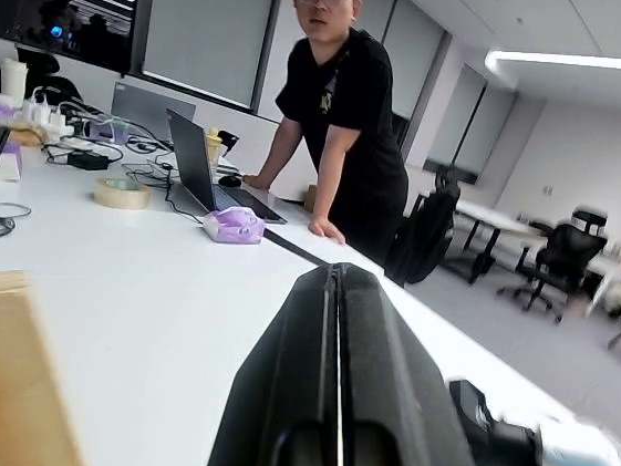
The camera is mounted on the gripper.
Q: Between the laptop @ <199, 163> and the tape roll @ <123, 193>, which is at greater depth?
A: The laptop is further.
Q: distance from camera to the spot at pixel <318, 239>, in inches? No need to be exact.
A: Looks like 41 inches.
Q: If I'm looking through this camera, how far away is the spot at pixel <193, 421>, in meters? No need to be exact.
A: The depth is 0.34 meters.
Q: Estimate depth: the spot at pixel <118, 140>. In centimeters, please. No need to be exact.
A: Close to 135 centimeters.
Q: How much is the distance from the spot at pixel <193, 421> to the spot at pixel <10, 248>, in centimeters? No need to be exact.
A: Just about 42 centimeters.
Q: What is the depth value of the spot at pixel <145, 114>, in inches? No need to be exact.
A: Approximately 60 inches.
